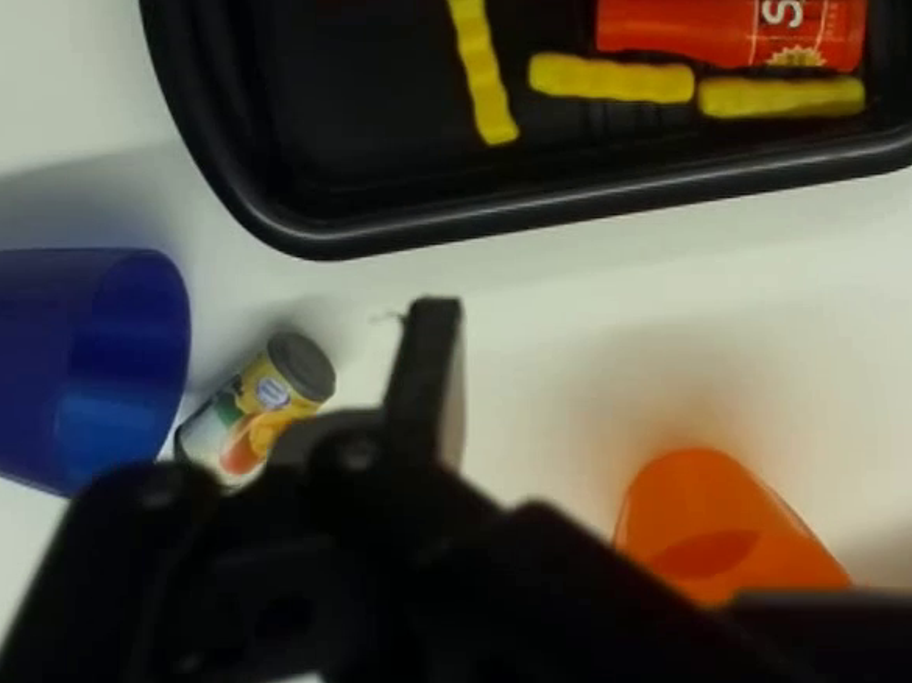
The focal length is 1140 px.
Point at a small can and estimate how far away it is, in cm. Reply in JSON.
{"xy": [243, 412], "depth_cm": 36.7}
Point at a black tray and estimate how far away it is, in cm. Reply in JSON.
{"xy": [325, 80], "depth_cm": 36.8}
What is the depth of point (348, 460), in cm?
11.4
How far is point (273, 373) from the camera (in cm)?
36.5
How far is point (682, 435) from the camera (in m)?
0.400
